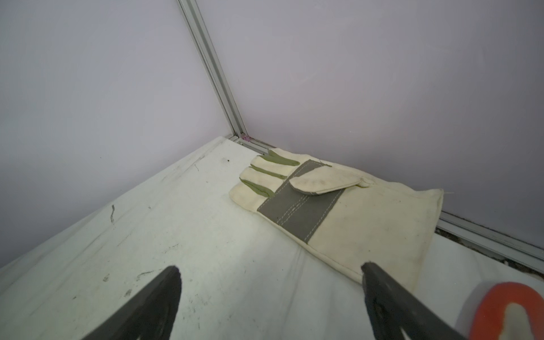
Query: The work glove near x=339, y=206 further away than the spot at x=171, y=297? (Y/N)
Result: Y
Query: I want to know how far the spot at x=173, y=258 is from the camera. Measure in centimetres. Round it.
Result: 24
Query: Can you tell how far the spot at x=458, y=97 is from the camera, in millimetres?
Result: 170
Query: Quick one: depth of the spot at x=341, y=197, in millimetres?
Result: 226
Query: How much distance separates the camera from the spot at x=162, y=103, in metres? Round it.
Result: 0.45
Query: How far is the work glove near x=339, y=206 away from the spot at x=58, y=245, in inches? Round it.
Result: 19
